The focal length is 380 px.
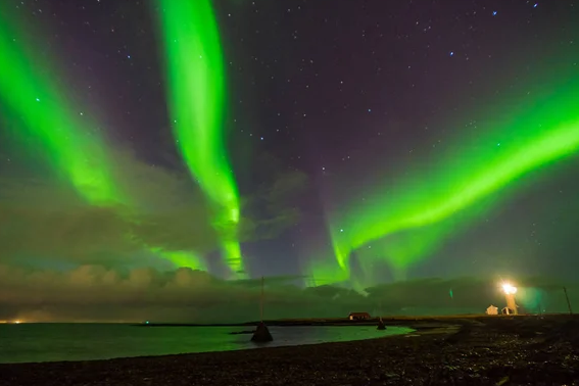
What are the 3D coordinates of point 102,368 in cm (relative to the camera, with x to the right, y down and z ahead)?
(-1398, 1317, 2803)

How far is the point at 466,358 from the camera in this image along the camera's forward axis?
25494 millimetres

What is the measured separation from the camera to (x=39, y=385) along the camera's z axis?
68.4 ft

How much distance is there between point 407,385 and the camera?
626 inches

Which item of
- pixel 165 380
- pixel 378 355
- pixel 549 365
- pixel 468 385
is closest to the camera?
pixel 468 385

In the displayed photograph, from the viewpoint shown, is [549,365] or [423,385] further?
[549,365]

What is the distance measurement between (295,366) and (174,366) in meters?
9.61

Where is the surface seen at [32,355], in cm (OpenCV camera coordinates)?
(-3814, 2428, 5538)

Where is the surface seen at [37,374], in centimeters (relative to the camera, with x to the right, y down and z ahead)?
(-1676, 1211, 2484)

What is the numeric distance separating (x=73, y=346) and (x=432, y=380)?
80.3 meters

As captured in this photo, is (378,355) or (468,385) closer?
(468,385)

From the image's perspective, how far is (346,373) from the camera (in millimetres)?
21566

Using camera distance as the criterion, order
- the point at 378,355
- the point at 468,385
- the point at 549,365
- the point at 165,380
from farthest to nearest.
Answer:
the point at 378,355 → the point at 165,380 → the point at 549,365 → the point at 468,385

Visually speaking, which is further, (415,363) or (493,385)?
(415,363)

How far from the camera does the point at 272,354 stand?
35923 mm

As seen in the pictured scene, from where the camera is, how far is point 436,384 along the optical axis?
14.9 meters

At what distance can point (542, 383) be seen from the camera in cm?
1381

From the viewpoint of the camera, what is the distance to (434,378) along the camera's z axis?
16.6m

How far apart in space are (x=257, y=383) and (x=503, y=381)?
36.9 ft

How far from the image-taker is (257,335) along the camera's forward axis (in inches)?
2530

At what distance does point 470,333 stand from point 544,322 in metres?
22.6

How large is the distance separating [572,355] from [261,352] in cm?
2613

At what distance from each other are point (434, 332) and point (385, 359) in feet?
169
